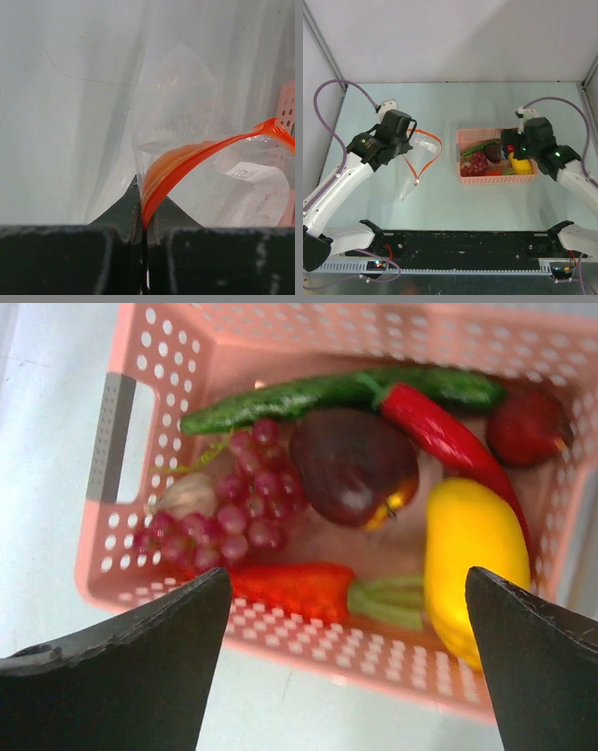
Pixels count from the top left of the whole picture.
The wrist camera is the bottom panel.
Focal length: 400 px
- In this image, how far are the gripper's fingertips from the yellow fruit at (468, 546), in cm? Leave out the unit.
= 10.7
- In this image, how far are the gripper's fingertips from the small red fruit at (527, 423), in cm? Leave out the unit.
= 15.5
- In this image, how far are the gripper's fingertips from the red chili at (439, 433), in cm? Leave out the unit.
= 13.8
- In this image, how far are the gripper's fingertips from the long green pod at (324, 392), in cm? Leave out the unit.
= 16.5
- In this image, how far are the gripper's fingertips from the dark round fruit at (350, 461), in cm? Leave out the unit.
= 10.3
